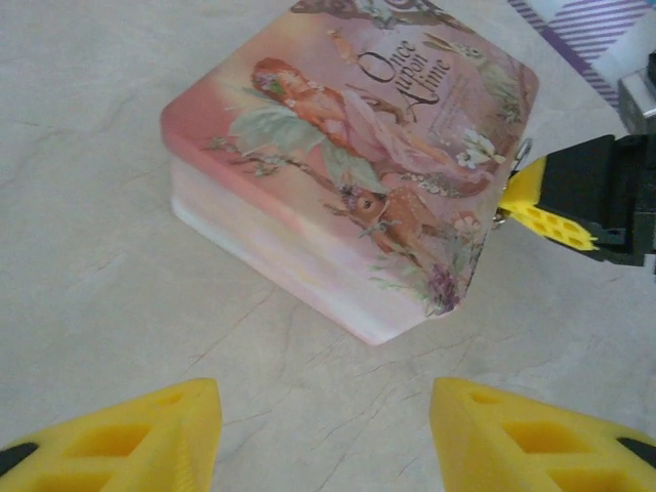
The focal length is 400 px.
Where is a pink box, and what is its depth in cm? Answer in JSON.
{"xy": [344, 149], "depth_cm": 22.2}
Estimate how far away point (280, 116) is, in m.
0.218
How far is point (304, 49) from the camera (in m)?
0.249
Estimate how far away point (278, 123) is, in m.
0.215
